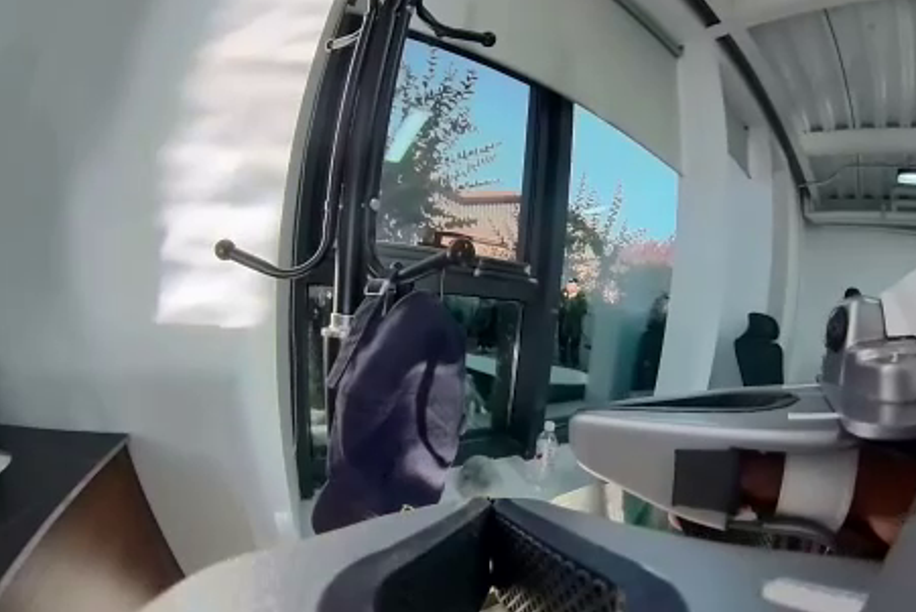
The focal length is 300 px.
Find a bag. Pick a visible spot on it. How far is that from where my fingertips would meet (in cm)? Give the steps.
Where the fingertips would meet: pixel (503, 494), depth: about 11.0 cm
Bag: pixel (397, 409), depth: about 21.7 cm
Forward = object depth - fingertip depth = 21.7 - 11.0 = 10.7 cm
Right of the fingertips: about -7.0 cm
Down from the fingertips: about -1.3 cm
Straight-line distance = sqrt(forward^2 + right^2 + down^2) = sqrt(10.7^2 + (-7.0)^2 + (-1.3)^2) = 12.9 cm
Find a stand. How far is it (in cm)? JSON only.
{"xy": [364, 143], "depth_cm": 25.3}
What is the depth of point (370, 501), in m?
0.237
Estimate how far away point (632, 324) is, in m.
1.389
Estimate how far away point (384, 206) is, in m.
0.786
